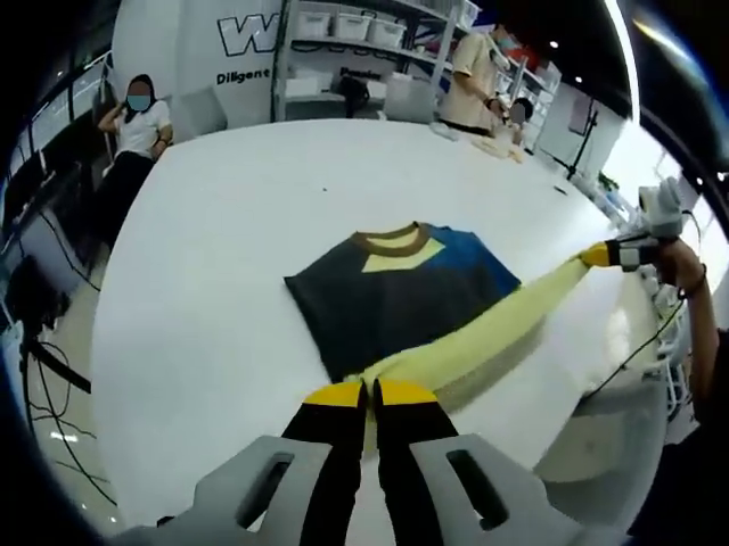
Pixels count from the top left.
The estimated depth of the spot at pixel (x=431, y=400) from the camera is 9 centimetres.
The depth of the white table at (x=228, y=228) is 36 centimetres.
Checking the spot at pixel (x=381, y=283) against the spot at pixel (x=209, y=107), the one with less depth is the spot at pixel (x=381, y=283).
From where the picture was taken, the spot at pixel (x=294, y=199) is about 43 centimetres away.
